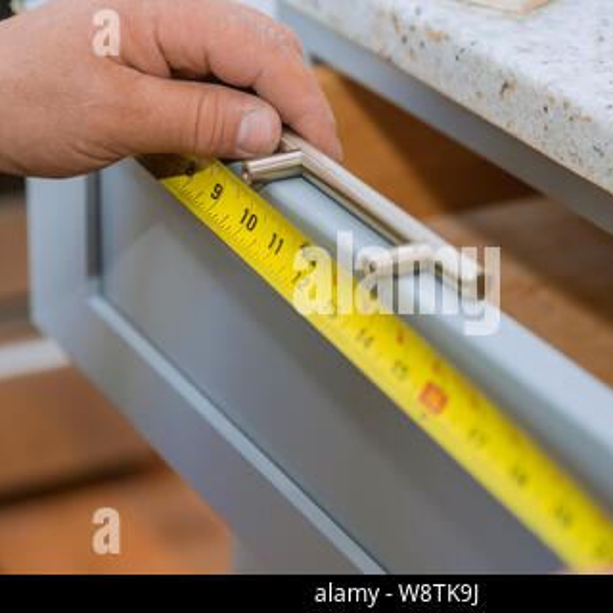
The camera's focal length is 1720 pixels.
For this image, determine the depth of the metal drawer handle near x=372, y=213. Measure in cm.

roughly 68.7 centimeters

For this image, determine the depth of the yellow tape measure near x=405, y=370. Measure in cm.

roughly 64.3 centimeters

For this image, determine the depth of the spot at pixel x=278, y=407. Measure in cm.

roughly 78.6 centimeters

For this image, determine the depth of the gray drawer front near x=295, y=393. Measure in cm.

roughly 76.9 centimeters

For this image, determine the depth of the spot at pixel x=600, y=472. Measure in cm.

roughly 58.8 centimeters

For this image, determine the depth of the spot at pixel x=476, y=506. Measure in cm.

roughly 66.3 centimeters

